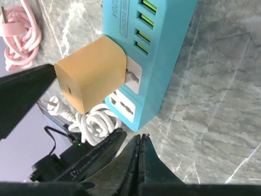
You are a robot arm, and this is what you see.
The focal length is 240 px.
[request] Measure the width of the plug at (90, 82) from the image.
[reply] 3.8 centimeters.
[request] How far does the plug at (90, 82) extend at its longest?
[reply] 5.5 centimeters.
